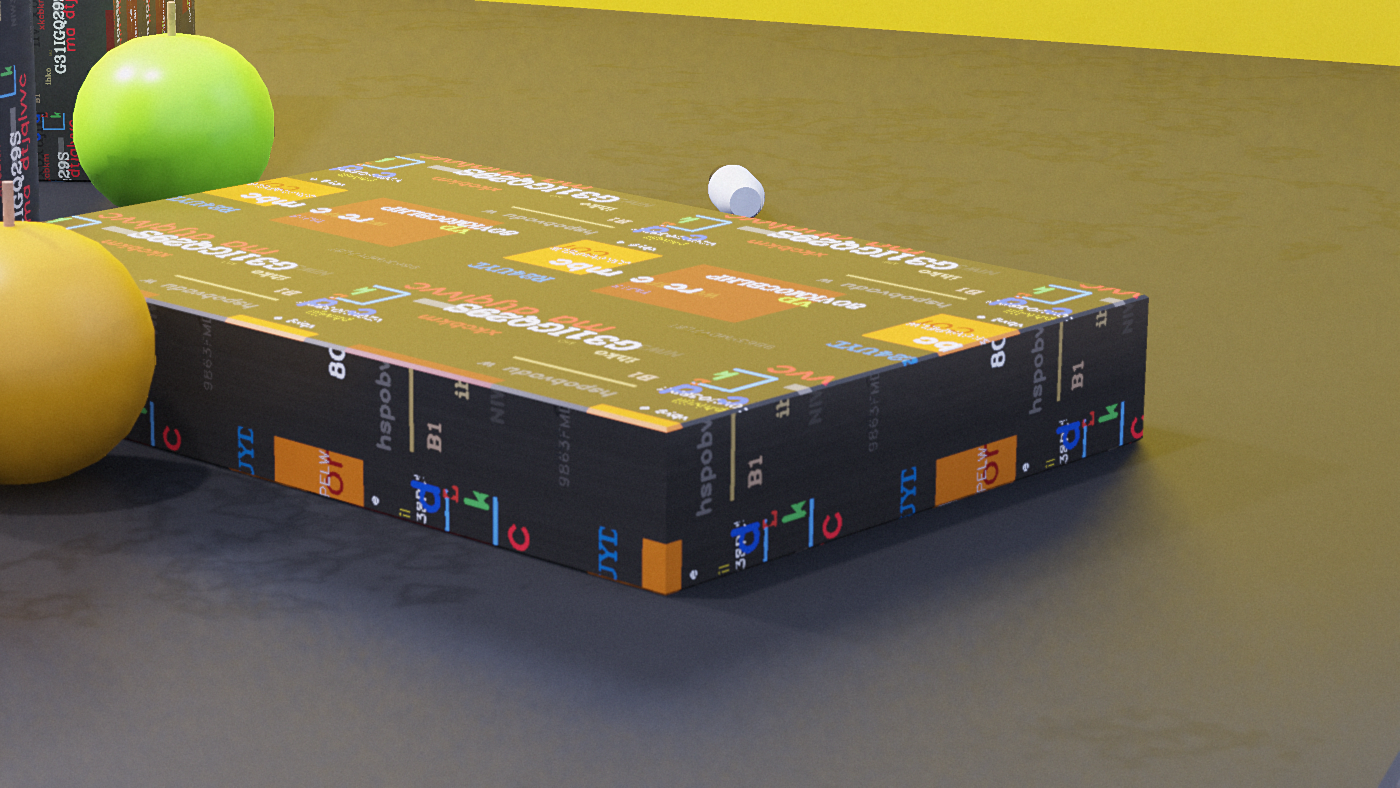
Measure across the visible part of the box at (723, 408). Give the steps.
Physical size ≈ 21.5 cm
Edges: (144, 296), (1043, 471)
Size in the image = √((1043 − 144)² + (471 − 296)²) = 916 px
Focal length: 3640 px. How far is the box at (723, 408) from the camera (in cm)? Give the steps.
Distance from the camera = focal length × physical size / size in the image = 3640 × 21.5 / 916 = 85.4 cm
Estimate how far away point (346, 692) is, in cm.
69.7
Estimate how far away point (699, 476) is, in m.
0.758
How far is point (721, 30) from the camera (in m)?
1.485
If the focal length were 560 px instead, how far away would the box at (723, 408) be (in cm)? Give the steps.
Distance from the camera = focal length × physical size / size in the image = 560 × 21.5 / 916 = 13.1 cm
